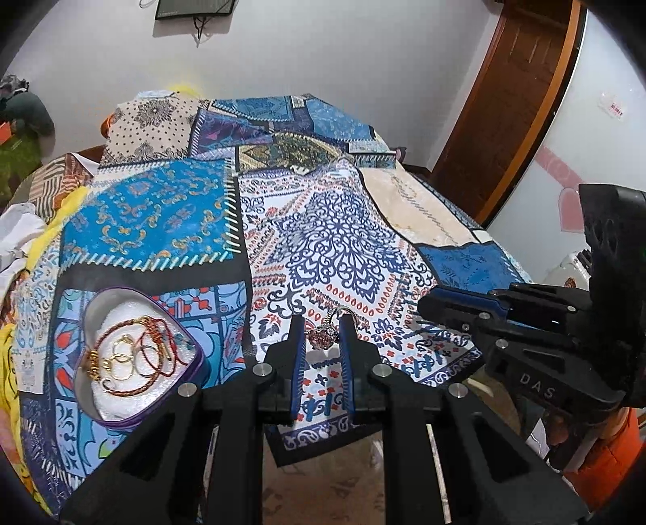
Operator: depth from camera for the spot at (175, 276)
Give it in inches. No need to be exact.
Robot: 8
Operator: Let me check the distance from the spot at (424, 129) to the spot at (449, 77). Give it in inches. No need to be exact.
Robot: 21
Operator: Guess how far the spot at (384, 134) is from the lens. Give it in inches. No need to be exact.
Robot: 67
